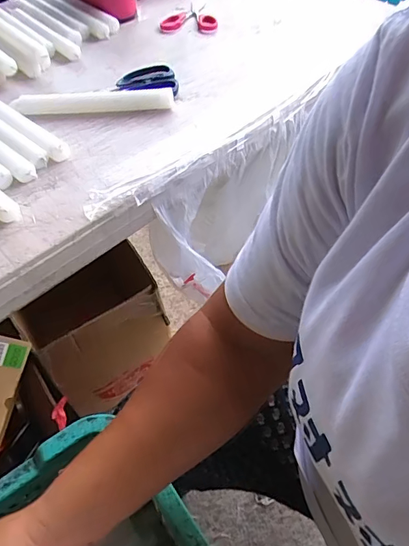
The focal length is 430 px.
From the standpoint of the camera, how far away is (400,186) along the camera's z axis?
0.189 meters

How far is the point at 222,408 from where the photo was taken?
0.325 metres

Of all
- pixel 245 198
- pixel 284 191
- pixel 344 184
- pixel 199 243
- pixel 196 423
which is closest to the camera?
pixel 344 184

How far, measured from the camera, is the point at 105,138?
499mm

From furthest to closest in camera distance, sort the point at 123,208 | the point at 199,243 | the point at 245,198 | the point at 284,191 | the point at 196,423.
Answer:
1. the point at 199,243
2. the point at 245,198
3. the point at 123,208
4. the point at 196,423
5. the point at 284,191

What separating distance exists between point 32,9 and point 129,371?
729mm

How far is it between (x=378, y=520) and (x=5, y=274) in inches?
13.33

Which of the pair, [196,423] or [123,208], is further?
[123,208]

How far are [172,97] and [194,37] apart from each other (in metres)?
0.197

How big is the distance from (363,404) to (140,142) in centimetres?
39.9

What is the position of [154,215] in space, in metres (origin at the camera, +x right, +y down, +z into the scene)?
(-0.055, -0.064, 0.472)

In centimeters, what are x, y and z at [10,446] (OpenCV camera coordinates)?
(-33.7, 30.2, 74.3)

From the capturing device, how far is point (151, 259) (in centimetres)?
136.0

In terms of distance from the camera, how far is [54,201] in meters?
0.435

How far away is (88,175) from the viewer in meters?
0.458

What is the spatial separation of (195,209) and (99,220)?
0.130 m

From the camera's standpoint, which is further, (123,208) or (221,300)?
(123,208)

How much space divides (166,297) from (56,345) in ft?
1.707

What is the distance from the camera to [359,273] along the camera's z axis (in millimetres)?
201

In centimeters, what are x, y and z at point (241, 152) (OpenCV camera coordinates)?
(4.5, -14.5, 51.8)

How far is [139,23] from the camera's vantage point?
692mm

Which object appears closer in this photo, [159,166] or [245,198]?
[159,166]

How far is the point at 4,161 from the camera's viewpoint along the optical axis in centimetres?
45.1
